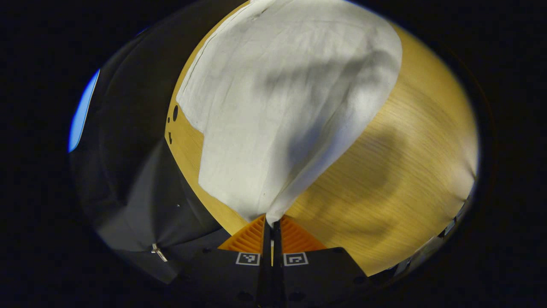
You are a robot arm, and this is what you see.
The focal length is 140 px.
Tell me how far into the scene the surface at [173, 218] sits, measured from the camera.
~0.348 meters
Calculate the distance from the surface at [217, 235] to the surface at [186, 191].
~0.226 meters
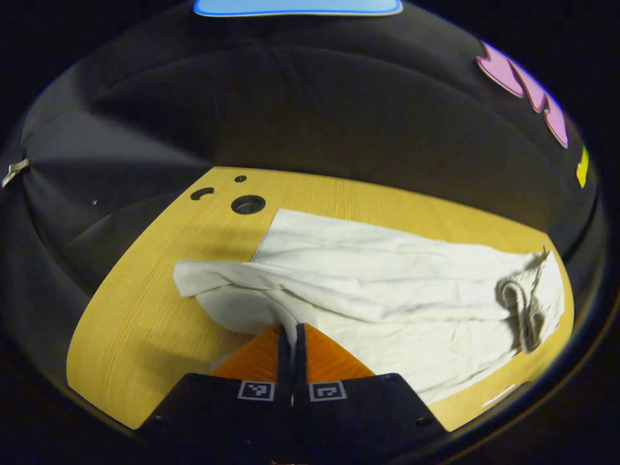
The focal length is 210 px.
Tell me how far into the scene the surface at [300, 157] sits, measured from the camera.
~0.352 meters
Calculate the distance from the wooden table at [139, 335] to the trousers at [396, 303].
~0.255 meters
